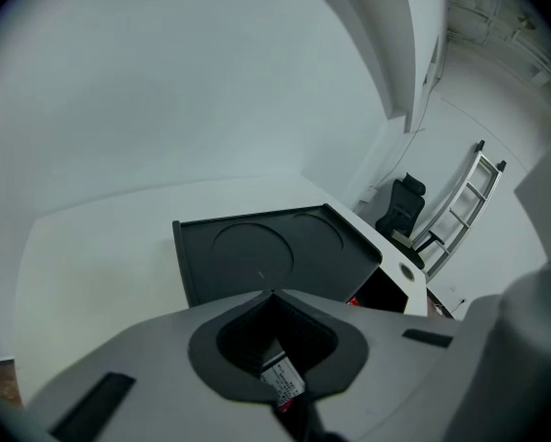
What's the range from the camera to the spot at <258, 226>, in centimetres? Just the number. 17.2
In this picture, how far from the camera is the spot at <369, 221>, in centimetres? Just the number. 183.4
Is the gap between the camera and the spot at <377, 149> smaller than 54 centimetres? no
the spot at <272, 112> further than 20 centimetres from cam yes
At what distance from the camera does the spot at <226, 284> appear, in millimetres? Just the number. 122
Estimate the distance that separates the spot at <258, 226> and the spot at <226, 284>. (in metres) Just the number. 0.074
